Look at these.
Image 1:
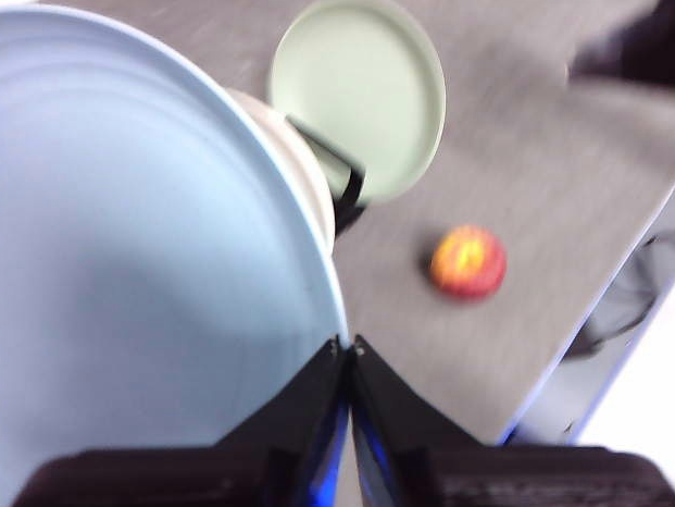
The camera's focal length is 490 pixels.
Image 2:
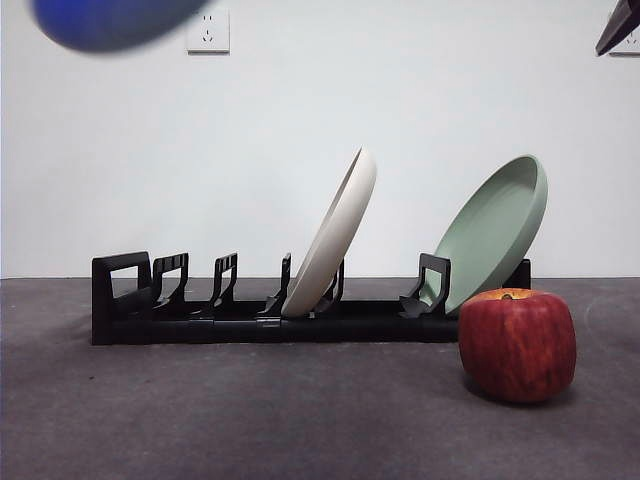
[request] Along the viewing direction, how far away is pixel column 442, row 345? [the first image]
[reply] 18.5 inches
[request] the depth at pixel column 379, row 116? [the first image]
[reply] 19.8 inches
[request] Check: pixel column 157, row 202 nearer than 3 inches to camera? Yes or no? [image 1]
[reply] no
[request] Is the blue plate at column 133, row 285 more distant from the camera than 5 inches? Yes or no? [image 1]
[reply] yes
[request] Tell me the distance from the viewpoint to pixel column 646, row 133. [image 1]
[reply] 23.2 inches
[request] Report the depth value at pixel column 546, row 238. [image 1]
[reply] 20.5 inches
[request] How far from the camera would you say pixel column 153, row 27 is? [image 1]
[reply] 25.9 inches
